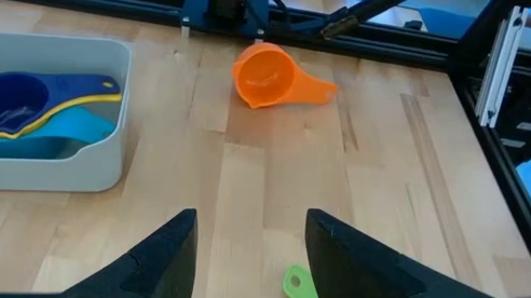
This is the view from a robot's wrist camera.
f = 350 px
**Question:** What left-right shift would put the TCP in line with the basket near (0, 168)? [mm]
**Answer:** left by 197 mm

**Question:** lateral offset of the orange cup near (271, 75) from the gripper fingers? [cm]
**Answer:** right by 5.4 cm

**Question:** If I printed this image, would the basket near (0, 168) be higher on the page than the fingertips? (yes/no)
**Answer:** yes

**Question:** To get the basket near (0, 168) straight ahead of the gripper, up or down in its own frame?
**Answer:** down

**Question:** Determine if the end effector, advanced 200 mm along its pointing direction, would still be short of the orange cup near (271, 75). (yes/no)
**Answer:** yes

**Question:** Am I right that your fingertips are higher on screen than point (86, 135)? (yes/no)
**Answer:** no

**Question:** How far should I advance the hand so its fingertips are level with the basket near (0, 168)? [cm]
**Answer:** ~17.9 cm

